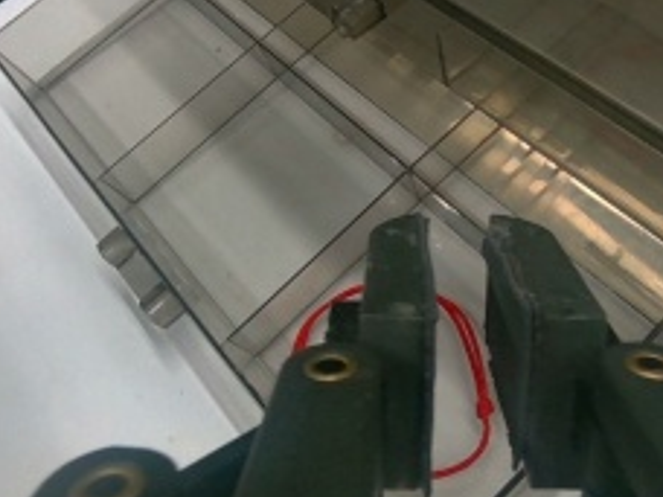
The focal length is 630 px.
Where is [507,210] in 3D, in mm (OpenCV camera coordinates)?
(50, -11, 174)

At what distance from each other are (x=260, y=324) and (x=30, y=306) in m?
0.08

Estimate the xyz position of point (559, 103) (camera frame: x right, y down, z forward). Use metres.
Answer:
(0.041, -0.026, 0.109)

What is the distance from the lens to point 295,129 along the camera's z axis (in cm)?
20.7

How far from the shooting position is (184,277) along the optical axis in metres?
0.20

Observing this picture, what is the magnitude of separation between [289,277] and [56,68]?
0.14m

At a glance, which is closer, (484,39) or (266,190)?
(484,39)

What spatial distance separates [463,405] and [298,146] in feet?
0.32

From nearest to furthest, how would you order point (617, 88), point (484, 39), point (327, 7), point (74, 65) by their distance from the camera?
1. point (617, 88)
2. point (484, 39)
3. point (327, 7)
4. point (74, 65)

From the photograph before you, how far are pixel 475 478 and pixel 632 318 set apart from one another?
0.182 ft

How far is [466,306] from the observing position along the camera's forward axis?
6.55 inches

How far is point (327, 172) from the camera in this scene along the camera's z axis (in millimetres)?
196

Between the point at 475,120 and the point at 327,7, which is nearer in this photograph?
the point at 327,7

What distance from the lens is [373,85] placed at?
20.3cm

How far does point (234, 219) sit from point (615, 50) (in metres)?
0.13

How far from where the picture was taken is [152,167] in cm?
21.7

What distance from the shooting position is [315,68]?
21.3cm

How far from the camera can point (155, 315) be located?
17.6 cm

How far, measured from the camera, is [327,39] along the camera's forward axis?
21.6 cm

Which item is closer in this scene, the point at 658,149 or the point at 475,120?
the point at 658,149

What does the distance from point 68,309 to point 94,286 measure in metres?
0.01

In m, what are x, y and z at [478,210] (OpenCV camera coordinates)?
(0.042, -0.011, 0.176)

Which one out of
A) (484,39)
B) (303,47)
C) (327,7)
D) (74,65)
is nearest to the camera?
(484,39)
